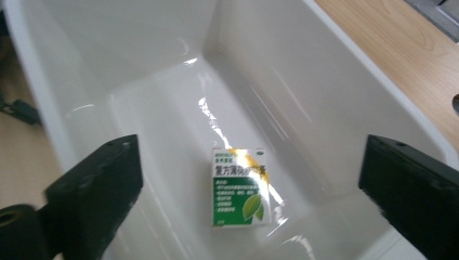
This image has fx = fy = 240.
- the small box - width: 2 inches
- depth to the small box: 8 inches
